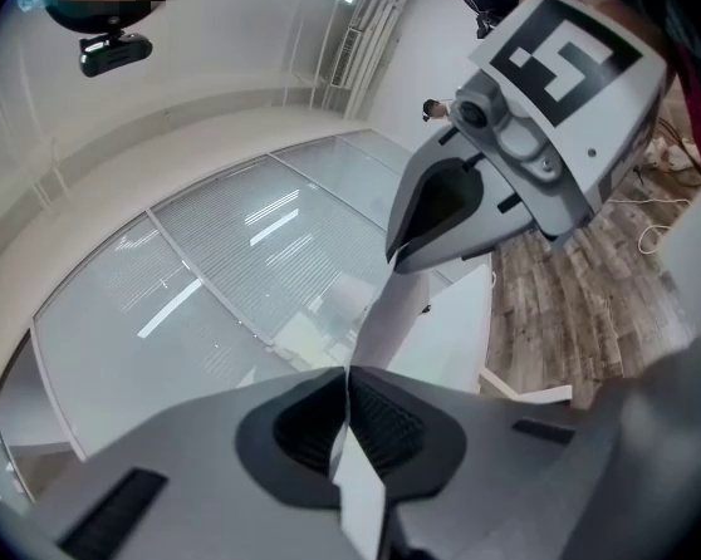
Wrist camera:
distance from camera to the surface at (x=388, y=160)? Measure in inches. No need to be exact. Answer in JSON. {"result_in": 78}
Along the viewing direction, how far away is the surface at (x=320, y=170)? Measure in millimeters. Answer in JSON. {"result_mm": 1406}
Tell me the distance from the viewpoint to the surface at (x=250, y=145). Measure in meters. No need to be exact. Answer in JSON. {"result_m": 1.25}
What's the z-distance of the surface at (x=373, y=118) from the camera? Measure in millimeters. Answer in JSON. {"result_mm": 2343}
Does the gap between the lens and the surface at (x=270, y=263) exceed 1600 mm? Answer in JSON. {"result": false}
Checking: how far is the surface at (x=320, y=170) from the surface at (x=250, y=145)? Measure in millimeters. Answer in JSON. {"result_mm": 637}
